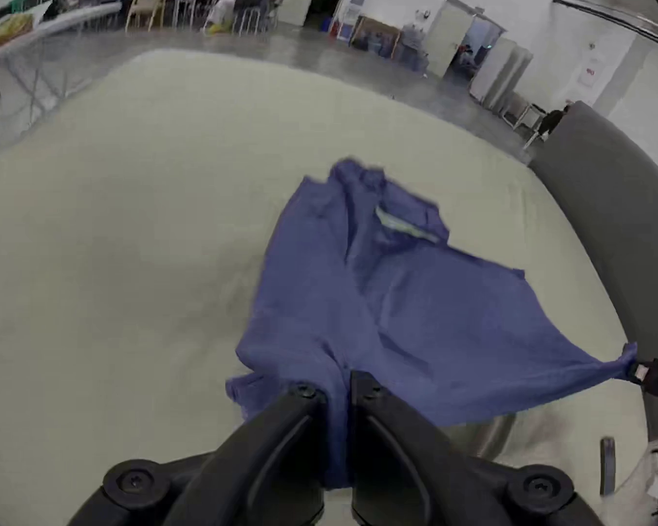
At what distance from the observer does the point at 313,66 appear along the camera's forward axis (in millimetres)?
2737

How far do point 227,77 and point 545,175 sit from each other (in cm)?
147.9

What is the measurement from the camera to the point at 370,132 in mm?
704

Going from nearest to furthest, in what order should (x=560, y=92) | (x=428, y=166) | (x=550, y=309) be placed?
1. (x=550, y=309)
2. (x=428, y=166)
3. (x=560, y=92)

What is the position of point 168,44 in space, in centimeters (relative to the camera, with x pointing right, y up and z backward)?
(-197.6, 260.8, -226.9)

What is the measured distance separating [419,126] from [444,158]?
8.06 inches

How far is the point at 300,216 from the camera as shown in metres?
0.426

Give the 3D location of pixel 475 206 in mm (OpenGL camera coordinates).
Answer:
(380, 147, -641)

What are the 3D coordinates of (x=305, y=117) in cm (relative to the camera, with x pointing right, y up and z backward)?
(-6.5, 37.5, -65.0)

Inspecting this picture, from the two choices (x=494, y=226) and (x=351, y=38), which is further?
(x=351, y=38)

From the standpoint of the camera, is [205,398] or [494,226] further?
[494,226]

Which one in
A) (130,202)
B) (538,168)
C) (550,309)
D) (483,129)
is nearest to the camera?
(130,202)

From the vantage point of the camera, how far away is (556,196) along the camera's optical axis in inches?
39.56

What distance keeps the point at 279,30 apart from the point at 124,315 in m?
5.936

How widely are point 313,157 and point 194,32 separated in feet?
14.477

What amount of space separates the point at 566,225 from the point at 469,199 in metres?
0.648

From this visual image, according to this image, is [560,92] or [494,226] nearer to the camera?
[494,226]

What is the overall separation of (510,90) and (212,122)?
22.955 ft

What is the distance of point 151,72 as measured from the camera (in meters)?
0.638

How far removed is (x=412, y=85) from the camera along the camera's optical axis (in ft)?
12.043

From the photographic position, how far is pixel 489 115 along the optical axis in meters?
4.645

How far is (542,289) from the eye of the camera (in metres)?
0.532

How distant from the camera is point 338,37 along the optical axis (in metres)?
4.748
